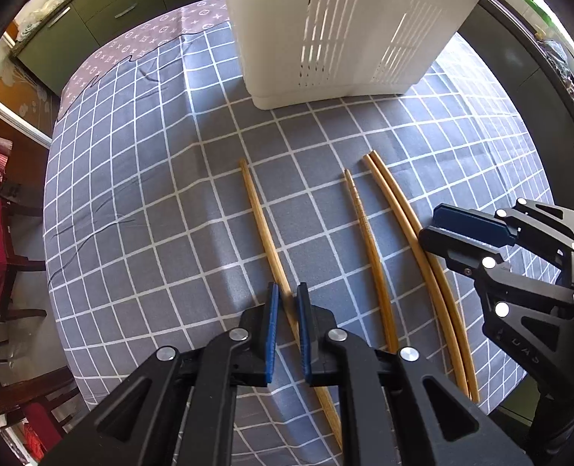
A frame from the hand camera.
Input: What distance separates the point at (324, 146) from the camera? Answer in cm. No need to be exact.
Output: 14 centimetres.
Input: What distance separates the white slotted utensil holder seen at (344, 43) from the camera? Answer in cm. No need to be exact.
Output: 9 centimetres.
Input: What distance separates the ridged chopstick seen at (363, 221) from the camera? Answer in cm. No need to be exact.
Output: 14 centimetres.
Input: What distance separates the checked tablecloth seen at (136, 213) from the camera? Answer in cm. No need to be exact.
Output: 13 centimetres.
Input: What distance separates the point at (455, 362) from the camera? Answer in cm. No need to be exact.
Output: 12 centimetres.
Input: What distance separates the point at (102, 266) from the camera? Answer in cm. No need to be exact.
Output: 13 centimetres.
